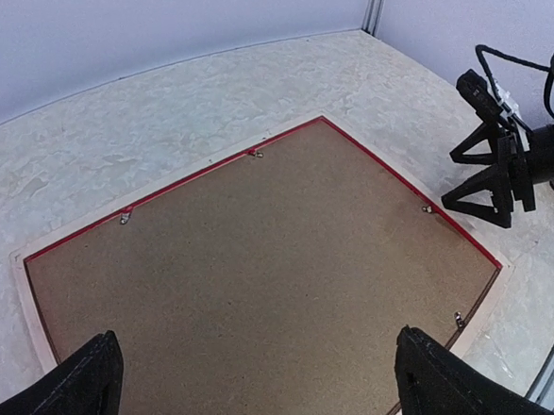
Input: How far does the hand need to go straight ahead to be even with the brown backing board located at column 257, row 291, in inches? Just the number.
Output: 6.0
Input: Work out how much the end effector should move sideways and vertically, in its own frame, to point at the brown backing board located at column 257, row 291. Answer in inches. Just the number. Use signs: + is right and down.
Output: 0.1, 4.7
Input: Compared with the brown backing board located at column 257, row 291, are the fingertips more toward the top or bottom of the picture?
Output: bottom
